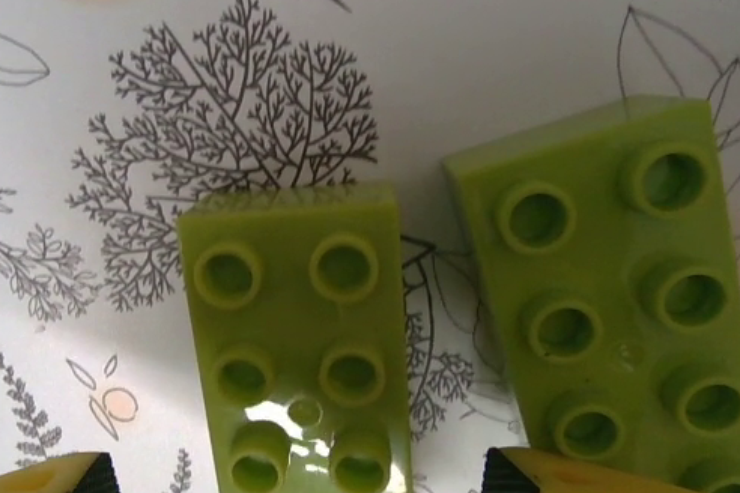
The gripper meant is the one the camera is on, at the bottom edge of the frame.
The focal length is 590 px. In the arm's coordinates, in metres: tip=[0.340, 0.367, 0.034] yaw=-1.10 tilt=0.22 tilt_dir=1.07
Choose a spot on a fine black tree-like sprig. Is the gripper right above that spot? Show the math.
Fine black tree-like sprig: pixel (245, 119)
Where the gripper would land: (302, 476)
Offset right in the image ≈ -0.010 m
Offset up in the image ≈ 0.055 m
Image right, in the arm's axes = (cos(yaw), sin(yaw)) = (cos(-1.10), sin(-1.10)) = (0.454, -0.891)
Image up, in the arm's axes = (-sin(yaw), cos(yaw)) = (0.891, 0.454)
Move = offset right × image right + offset up × image up = -0.010 × (0.454, -0.891) + 0.055 × (0.891, 0.454) = (0.044, 0.034) m
Target = tip + move = (0.340, 0.367) + (0.044, 0.034) = (0.384, 0.401) m
Length of the move = √(0.044² + 0.034²) = 0.056 m
Lined up (within 0.02 m)? 0.056 ≥ 0.02, so no
